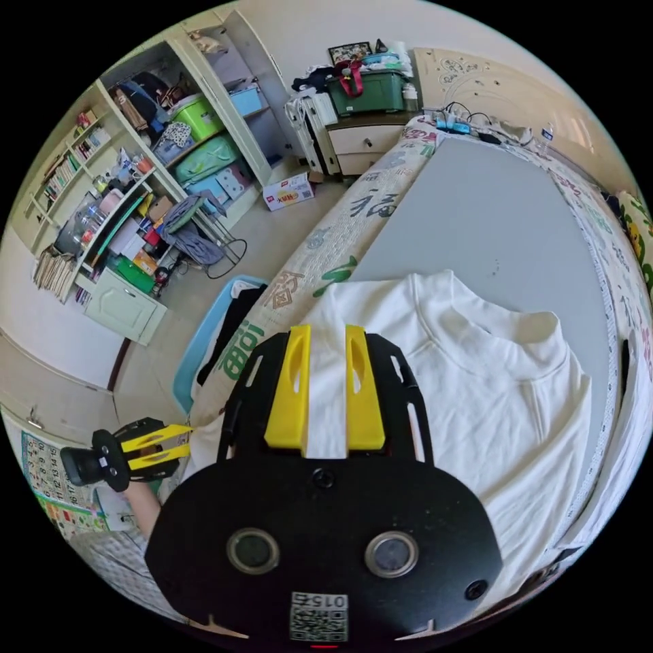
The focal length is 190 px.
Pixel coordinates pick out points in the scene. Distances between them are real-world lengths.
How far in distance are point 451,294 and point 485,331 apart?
7.5cm

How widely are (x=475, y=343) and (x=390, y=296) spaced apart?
0.480ft

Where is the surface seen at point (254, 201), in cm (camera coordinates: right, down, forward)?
(-92.0, -159.0, 192.1)

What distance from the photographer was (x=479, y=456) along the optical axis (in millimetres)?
170

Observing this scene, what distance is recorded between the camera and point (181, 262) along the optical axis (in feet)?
6.297

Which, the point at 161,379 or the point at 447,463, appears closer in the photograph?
the point at 447,463

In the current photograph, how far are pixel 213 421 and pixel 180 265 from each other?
8.400ft

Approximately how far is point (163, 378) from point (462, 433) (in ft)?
6.613

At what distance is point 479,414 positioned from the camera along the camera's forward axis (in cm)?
19.2

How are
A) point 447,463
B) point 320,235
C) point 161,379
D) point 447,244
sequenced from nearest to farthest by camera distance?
point 447,463, point 447,244, point 320,235, point 161,379

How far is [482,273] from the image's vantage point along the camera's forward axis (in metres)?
0.269

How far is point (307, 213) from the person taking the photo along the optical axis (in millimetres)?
1503

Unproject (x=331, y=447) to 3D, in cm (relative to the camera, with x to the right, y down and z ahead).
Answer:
(0.2, 15.2, 23.0)

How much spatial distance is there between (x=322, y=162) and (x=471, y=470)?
225.5 centimetres

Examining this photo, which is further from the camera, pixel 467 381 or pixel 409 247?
pixel 409 247

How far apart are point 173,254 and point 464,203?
2.878 metres

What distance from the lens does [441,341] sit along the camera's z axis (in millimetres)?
243

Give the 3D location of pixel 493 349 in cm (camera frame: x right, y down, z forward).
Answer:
(23.3, 2.4, 21.3)

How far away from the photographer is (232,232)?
1.805m

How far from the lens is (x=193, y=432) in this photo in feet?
1.002

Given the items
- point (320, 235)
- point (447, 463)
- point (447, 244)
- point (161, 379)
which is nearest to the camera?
point (447, 463)

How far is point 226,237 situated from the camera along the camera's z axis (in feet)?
5.814

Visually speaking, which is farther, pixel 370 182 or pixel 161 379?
pixel 161 379
